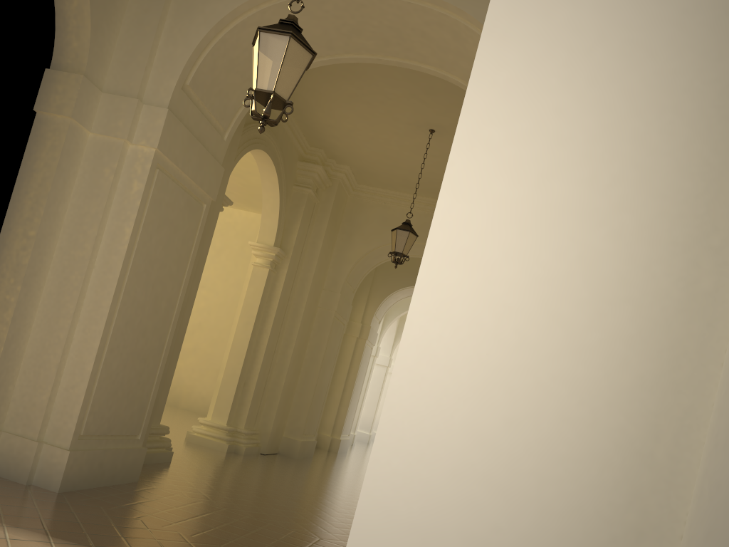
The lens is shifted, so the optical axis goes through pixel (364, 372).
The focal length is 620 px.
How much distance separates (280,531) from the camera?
22.8ft

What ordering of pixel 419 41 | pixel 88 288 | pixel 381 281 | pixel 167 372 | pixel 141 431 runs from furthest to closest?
pixel 381 281 → pixel 167 372 → pixel 141 431 → pixel 419 41 → pixel 88 288

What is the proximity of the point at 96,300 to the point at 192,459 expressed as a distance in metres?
4.66

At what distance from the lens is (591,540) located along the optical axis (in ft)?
3.53

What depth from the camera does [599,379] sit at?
1.10 m

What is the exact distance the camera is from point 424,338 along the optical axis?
1.16 metres

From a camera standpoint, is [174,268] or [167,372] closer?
[174,268]

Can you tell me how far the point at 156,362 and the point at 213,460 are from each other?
3861 millimetres

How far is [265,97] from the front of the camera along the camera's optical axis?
4461mm

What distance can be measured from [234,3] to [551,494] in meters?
6.80

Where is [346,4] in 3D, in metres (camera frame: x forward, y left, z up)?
(6.53, 0.19, 3.86)

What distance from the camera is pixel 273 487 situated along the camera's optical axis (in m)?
9.74

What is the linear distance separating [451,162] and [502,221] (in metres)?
0.15

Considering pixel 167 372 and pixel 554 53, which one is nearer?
pixel 554 53

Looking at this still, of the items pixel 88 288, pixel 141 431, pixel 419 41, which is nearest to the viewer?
pixel 88 288

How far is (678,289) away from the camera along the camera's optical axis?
109 cm

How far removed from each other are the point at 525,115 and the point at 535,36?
16 centimetres

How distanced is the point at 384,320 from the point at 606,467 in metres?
23.4

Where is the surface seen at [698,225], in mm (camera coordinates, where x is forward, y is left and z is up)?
(1096, -586, 259)

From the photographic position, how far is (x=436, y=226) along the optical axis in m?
1.18

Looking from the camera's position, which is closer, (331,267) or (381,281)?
(331,267)

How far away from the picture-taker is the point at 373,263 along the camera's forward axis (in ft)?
51.4

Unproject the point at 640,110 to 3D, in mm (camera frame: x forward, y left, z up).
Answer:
(1132, -501, 476)
